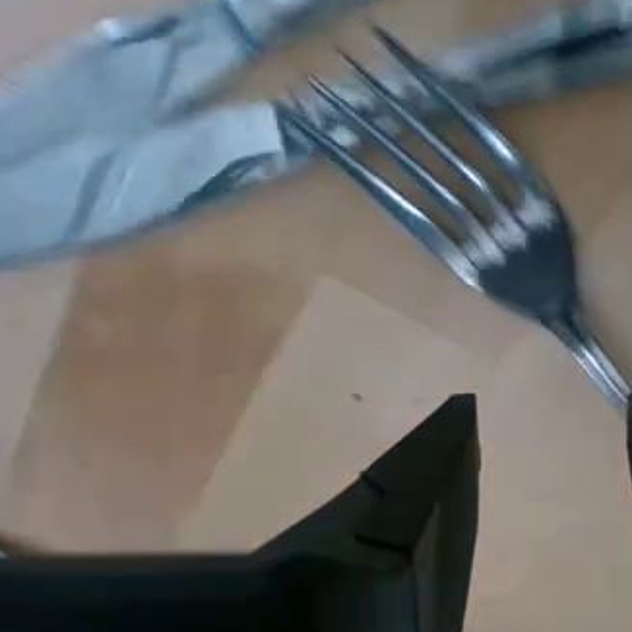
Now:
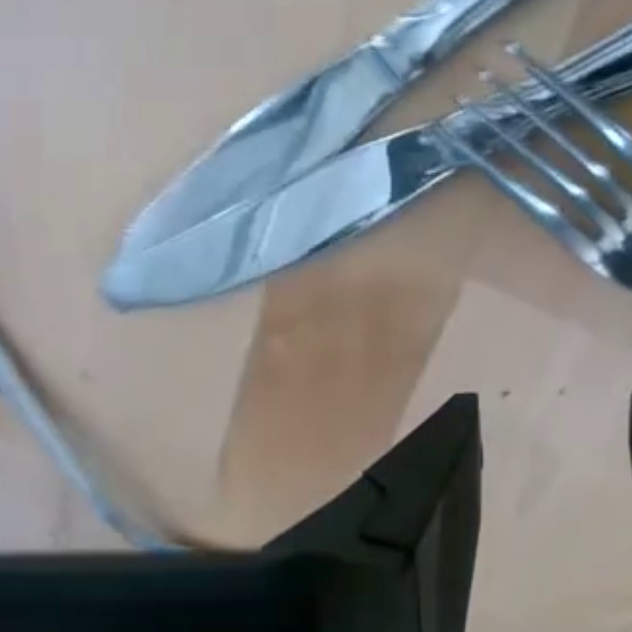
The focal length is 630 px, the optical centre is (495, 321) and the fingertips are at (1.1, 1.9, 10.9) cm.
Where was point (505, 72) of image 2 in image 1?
[368, 56]
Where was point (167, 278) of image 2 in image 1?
out of view
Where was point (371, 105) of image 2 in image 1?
[214, 67]
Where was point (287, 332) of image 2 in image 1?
[107, 313]
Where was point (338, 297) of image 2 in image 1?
[170, 279]
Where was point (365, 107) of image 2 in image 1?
[207, 69]
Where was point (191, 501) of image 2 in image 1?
out of view
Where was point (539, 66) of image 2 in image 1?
[410, 57]
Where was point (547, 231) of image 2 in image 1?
[411, 232]
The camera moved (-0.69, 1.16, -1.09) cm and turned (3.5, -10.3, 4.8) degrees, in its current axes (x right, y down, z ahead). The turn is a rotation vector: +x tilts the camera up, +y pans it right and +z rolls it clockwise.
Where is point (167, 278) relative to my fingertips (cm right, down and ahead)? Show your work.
Match in image 1: out of view, so can't triangulate
Depth by eye: about 17.4 cm
Right of the camera = (x - centre x) * depth / focal length = (167 - 495) * 17.4 / 630 = -9.1 cm
Down from the camera = (y - centre y) * depth / focal length = (278 - 321) * 17.4 / 630 = -1.2 cm
From the fingertips = (right, down, depth) - fingertips = (-9.1, -1.2, 17.4) - (1.1, 1.9, 10.9) = (-10.2, -3.1, 6.5) cm
If I closed now, would that point be between the fingertips? no
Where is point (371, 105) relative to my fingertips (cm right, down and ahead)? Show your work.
Match in image 1: (214, 67)
Lens distortion: small
Corrected for the turn = (214, 67) rotated by (-3.5, 10.3, -4.8) degrees = (328, 142)
Parallax in x = 328 - 371 = -43 px
Pixels from centre = 328 - 495 = -167 px
Depth = (focal length * move right - pixels from centre * move ahead) / parallax = (630 * (-0.69) - (-167) * (-1.09)) / (-43) = (-434.7 - 182.03) / (-43) = -616.73 / (-43) = 14.3 cm
Right of the camera = (x - centre x) * depth / focal length = (371 - 495) * 14.3 / 630 = -2.8 cm
Down from the camera = (y - centre y) * depth / focal length = (105 - 321) * 14.3 / 630 = -4.9 cm
From the fingertips = (right, down, depth) - fingertips = (-2.8, -4.9, 14.3) - (1.1, 1.9, 10.9) = (-3.9, -6.8, 3.4) cm
If I closed now, would that point be between the fingertips? no
